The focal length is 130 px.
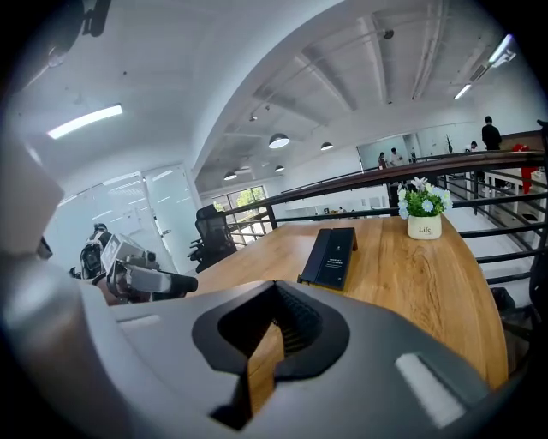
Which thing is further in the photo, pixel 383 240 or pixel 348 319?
pixel 383 240

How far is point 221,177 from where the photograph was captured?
4787 mm

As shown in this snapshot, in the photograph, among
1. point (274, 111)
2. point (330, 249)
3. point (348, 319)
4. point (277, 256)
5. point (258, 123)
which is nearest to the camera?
point (348, 319)

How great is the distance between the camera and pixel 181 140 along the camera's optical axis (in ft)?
7.547

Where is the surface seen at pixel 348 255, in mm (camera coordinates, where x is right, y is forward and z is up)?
(190, 313, -100)

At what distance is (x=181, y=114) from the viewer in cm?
200.9

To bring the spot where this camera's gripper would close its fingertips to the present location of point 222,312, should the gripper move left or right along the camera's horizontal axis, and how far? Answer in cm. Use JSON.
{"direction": "left", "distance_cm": 2.2}

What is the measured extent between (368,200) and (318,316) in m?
5.286

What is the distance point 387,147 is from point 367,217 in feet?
17.413

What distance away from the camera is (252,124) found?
10.989ft

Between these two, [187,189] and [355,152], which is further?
[355,152]

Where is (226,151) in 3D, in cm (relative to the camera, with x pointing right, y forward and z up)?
(-185.5, 429.7, 242.0)

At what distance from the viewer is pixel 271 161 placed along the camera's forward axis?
18.748ft

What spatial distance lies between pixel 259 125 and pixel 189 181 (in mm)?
2651

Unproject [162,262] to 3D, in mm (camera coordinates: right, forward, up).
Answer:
(-2346, 2069, -928)

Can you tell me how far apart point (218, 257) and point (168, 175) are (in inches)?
85.86

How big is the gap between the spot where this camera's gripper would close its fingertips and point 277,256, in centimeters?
47.6

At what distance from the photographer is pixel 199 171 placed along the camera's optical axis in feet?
9.147

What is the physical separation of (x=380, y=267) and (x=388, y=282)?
0.208 ft

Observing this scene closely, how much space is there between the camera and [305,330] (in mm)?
65

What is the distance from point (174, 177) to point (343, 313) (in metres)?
3.360

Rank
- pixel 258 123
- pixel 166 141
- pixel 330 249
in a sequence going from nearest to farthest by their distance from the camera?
pixel 330 249, pixel 166 141, pixel 258 123

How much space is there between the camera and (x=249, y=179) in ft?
17.963

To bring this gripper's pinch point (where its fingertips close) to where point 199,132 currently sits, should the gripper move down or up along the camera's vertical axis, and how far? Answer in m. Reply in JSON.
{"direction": "up", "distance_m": 1.575}

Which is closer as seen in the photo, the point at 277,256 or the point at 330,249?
the point at 330,249

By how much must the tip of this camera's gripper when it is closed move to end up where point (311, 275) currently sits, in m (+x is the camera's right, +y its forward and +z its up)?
(0.102, 0.232, -0.109)

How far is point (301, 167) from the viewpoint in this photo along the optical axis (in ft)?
18.637
